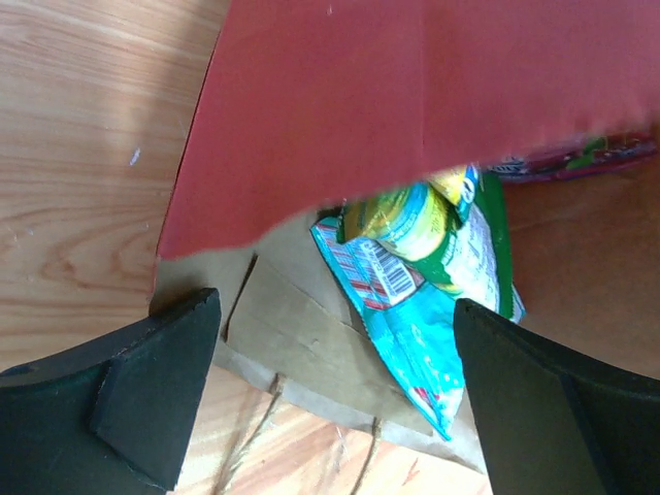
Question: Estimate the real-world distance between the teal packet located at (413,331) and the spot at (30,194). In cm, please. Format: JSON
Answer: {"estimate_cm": 17}

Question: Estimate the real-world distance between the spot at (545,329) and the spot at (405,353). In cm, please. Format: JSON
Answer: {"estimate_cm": 21}

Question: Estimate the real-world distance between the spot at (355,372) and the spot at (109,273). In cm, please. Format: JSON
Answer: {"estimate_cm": 15}

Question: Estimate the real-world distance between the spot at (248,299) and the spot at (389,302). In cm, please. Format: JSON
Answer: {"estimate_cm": 8}

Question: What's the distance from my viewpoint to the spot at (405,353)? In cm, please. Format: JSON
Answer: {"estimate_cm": 21}

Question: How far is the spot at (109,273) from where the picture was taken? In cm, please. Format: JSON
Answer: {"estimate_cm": 14}

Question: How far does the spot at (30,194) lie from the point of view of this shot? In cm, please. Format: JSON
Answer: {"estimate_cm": 12}

